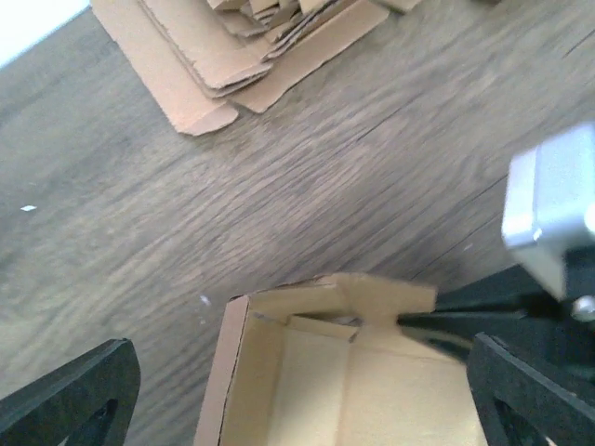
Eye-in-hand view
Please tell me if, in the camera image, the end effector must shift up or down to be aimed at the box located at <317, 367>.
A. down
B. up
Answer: A
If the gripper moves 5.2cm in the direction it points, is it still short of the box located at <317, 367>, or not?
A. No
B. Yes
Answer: B
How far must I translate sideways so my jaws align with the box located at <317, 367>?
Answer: 1.1cm to the right
